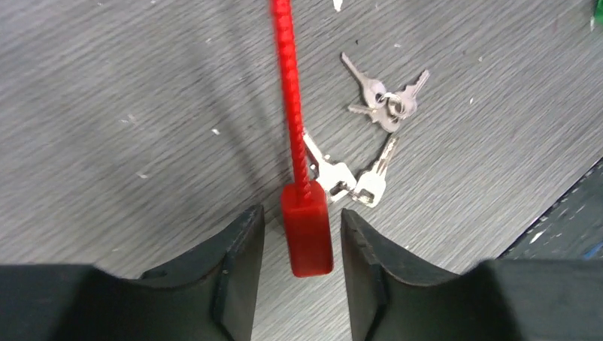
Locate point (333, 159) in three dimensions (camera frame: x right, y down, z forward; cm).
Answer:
(1.6, -0.5, 16.1)

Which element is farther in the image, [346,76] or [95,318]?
[346,76]

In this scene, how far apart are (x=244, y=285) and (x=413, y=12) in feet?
0.500

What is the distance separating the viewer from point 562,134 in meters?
0.218

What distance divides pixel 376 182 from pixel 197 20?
4.40 inches

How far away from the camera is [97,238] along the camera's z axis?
0.429 ft

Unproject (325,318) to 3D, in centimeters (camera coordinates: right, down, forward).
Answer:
(1.3, 8.0, 17.5)

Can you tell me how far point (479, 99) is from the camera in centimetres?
18.8

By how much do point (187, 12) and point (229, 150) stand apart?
0.188ft

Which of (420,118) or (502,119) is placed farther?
(502,119)

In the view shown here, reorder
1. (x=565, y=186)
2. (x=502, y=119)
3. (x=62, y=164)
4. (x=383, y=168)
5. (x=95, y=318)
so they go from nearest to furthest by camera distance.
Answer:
(x=95, y=318)
(x=62, y=164)
(x=383, y=168)
(x=502, y=119)
(x=565, y=186)

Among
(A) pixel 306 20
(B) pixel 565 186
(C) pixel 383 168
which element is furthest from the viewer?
(B) pixel 565 186

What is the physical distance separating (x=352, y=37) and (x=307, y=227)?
9.2 centimetres

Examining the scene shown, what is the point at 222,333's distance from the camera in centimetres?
6.8

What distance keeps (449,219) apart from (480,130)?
0.187 ft

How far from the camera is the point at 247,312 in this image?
0.320 feet

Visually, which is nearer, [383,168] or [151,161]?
[151,161]

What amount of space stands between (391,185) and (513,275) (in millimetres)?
145

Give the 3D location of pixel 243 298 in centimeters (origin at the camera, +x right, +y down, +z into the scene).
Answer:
(-1.6, 3.5, 8.9)

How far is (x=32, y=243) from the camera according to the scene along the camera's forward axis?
0.404 feet

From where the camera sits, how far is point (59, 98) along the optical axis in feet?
0.390

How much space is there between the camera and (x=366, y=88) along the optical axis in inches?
6.26

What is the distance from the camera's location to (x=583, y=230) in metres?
0.243
